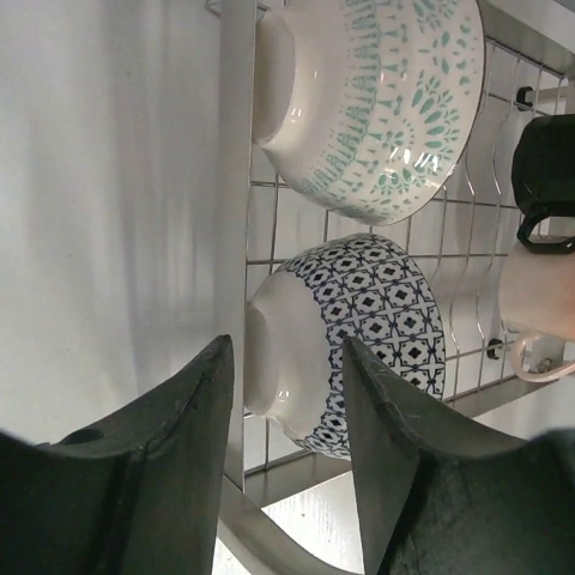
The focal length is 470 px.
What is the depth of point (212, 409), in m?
0.107
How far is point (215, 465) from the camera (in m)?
0.110
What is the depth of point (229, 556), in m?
0.325
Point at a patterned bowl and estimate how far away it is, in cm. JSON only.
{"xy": [368, 84], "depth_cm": 16.2}
